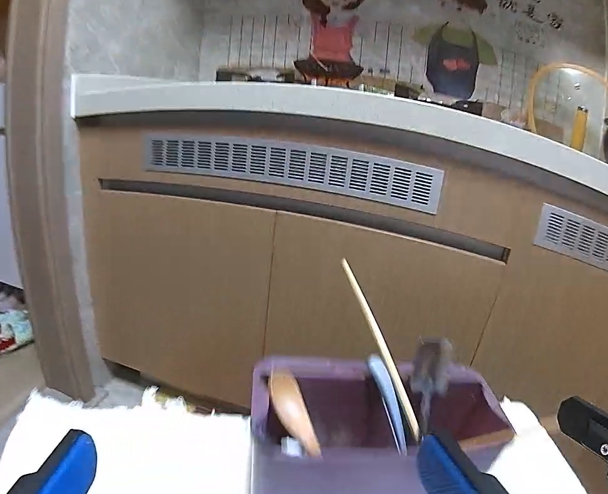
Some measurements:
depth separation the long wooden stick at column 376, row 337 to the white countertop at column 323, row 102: 35.5 centimeters
